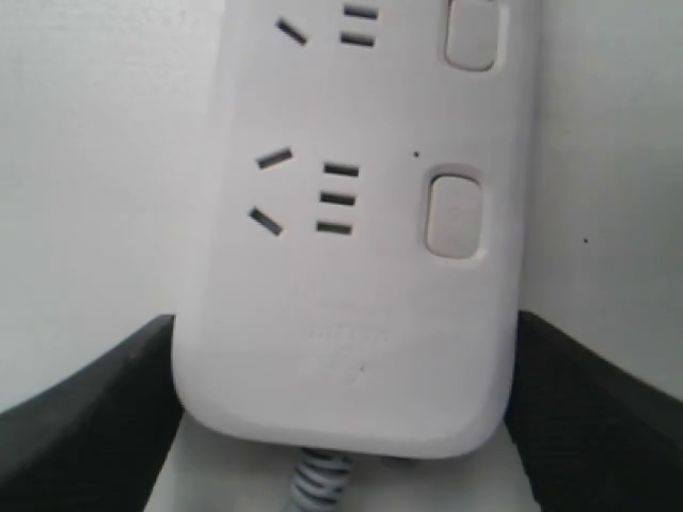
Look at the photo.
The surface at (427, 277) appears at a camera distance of 4 in.
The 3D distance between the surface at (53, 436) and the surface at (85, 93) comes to 4 in.
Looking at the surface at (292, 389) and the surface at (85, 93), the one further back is the surface at (85, 93).
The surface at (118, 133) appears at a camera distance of 5 in.
